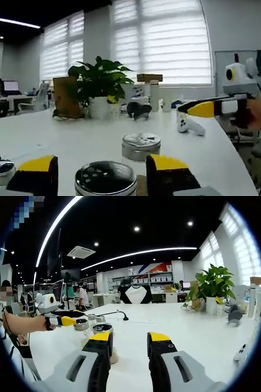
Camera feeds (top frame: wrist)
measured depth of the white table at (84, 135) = 0.55 m
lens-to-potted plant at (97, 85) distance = 0.82 m
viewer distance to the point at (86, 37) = 2.83 m
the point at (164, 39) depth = 2.26 m
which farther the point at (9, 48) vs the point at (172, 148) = the point at (9, 48)
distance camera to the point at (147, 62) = 2.42 m
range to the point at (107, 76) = 0.81 m
